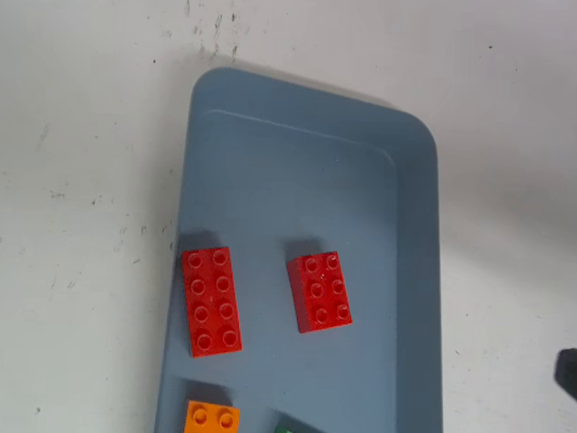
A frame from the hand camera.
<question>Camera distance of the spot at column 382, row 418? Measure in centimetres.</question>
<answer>about 33.9 cm</answer>
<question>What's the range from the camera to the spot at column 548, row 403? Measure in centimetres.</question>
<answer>about 39.6 cm</answer>
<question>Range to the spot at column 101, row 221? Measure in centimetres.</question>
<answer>about 30.4 cm</answer>
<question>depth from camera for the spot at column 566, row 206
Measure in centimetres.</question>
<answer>about 46.2 cm</answer>
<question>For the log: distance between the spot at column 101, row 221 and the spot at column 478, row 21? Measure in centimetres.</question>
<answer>about 39.4 cm</answer>
